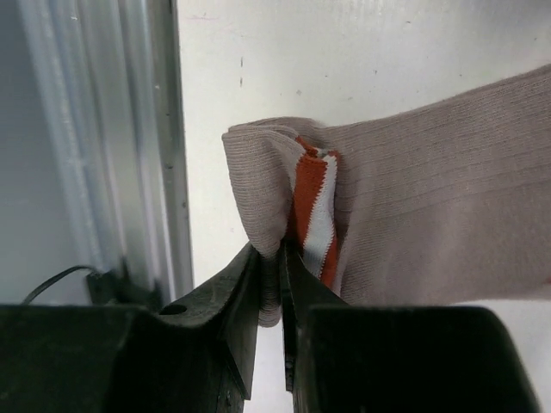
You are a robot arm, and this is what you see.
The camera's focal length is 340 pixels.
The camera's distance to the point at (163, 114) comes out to 7 in.
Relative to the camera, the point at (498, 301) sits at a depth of 5 in.
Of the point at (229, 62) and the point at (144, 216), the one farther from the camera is the point at (144, 216).
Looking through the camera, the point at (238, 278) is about 4 in away.
